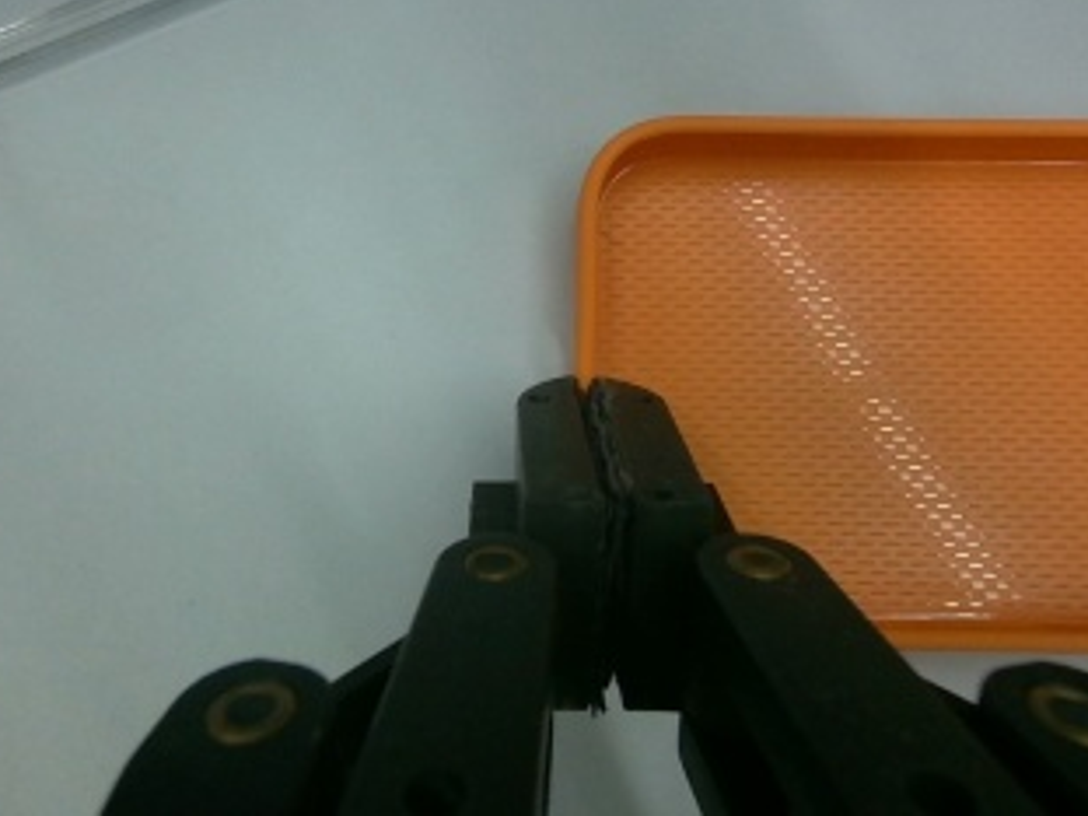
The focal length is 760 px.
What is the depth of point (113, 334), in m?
0.118
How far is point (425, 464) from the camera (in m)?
0.115
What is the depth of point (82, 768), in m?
0.109
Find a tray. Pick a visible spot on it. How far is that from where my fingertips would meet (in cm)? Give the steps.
Where the fingertips would meet: at (580, 438), depth: about 11.2 cm
Tray: at (932, 309), depth: about 10.0 cm
Ahead = object depth - fingertip depth = 10.0 - 11.2 = -1.2 cm
Right of the fingertips: about 4.5 cm
Down from the fingertips: about -1.8 cm
Distance = sqrt(ahead^2 + right^2 + down^2) = sqrt((-1.2)^2 + 4.5^2 + (-1.8)^2) = 5.0 cm
